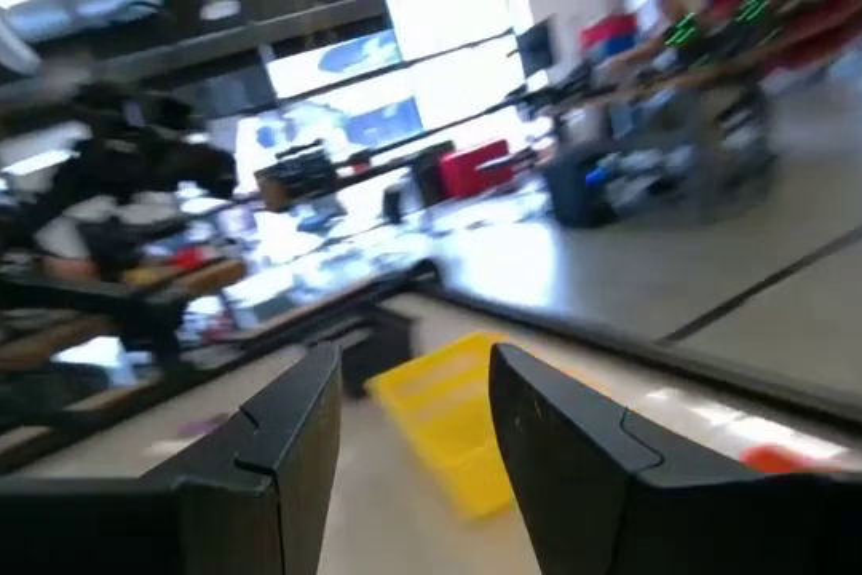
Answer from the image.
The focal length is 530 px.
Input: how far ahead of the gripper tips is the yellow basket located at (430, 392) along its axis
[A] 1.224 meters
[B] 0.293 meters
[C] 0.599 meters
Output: B
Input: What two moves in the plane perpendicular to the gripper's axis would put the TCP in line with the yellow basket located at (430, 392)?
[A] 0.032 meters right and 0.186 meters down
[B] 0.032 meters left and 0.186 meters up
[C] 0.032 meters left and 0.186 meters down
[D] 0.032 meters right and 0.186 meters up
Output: A
